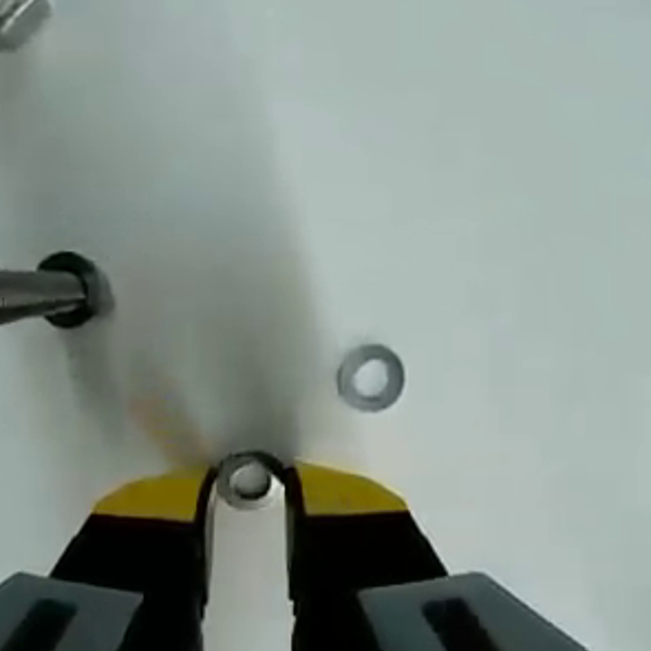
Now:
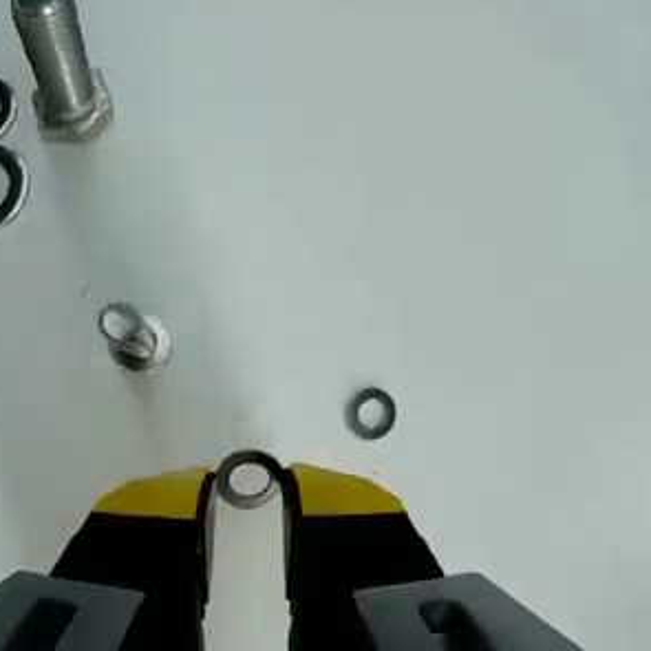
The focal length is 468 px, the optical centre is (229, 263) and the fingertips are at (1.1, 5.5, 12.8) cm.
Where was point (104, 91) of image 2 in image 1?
out of view
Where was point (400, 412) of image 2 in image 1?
[408, 376]
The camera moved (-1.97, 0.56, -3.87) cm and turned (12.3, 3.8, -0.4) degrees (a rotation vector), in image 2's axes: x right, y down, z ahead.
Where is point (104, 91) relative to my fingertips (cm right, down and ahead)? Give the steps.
Same point in image 1: out of view, so can't triangulate
Depth ~ 16.2 cm
Right of the camera ~ -4.7 cm
Down from the camera ~ -6.4 cm
From the fingertips = (right, down, depth) - fingertips = (-4.7, -6.4, 16.2) - (1.1, 5.5, 12.8) = (-5.8, -11.9, 3.4) cm
Between the fingers? no
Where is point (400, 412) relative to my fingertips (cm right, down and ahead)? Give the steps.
Same point in image 1: (408, 376)
Lens distortion: large, but it mostly cancels out here
Corrected for the turn = (408, 376) rotated by (-12.3, -3.8, 0.4) degrees = (385, 487)
Disparity in y = 487 - 412 = 75 px
Pixels from centre = 487 - 263 = 224 px
Depth = (focal length * move down - pixels from centre * move ahead) / disparity = (468 * 0.56 - 224 * (-3.87)) / 75 = (262.08 - (-866.88)) / 75 = 1128.96 / 75 = 15.1 cm
Right of the camera ~ 6.0 cm
Down from the camera ~ 5.2 cm
From the fingertips = (right, down, depth) - fingertips = (6.0, 5.2, 15.1) - (1.1, 5.5, 12.8) = (4.9, -0.3, 2.3) cm
Between the fingers? no
